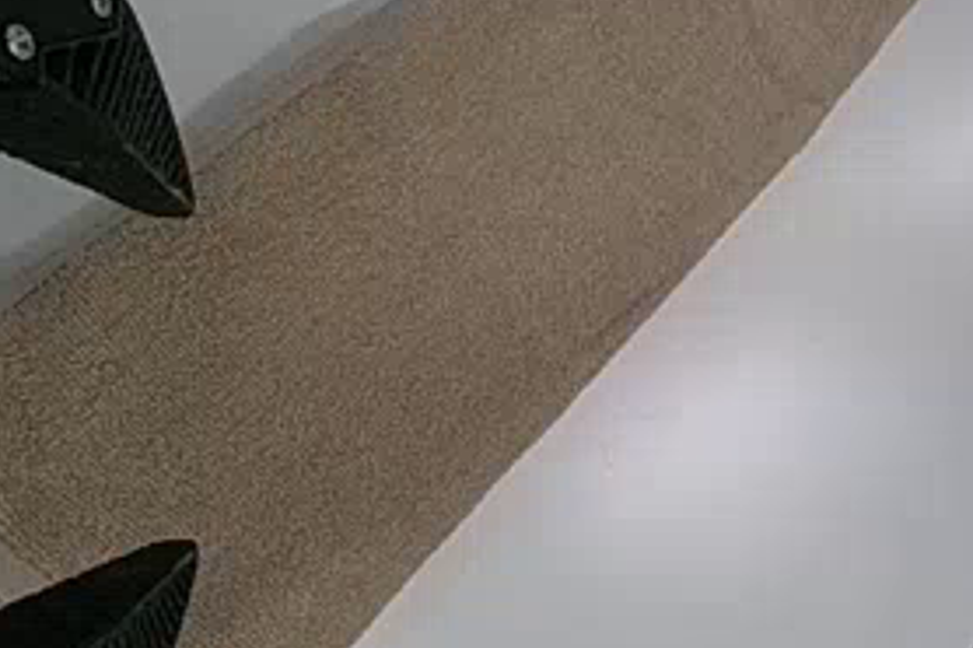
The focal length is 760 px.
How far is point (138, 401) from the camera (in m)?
0.24
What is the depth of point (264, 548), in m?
0.26
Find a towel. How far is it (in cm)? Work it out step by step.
Pixel: (432, 288)
Endpoints: (267, 94), (586, 382)
Size in the image = √((586 - 267)² + (382 - 94)²) = 430 px
Real size ≈ 16.6 cm
Distance = focal length · real size / size in the image = 760 · 16.6 / 430 = 29.3 cm
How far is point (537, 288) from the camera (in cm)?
31.3
